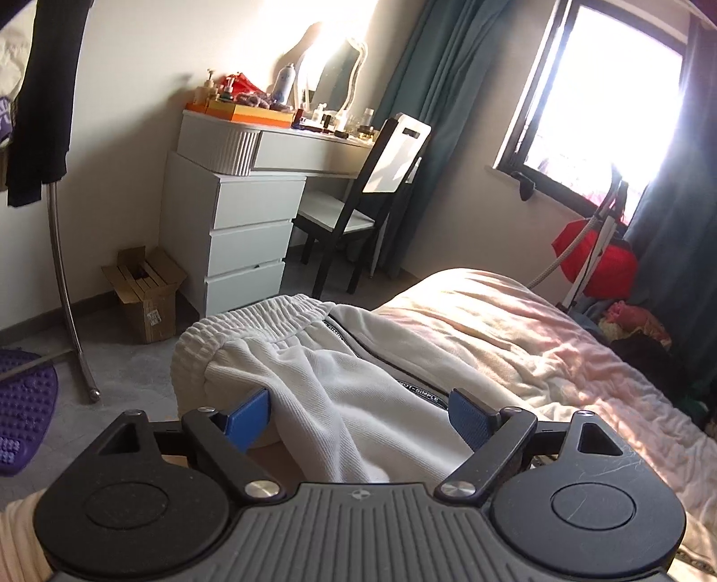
From where this photo was taken, how far away is the pale grey-white ribbed garment @ (340, 384)?
Answer:
0.263 m
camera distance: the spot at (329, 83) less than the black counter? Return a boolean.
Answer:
not visible
elastic waistband visible? Return a boolean.
Answer:
true
i need the depth for the white dresser
Answer:
1.020 m
Taking depth into account, what's the distance between the spot at (527, 125) and the spot at (364, 273)?
Answer:
1.380 m
What's the depth to the spot at (415, 354)?
Answer:
0.371 m
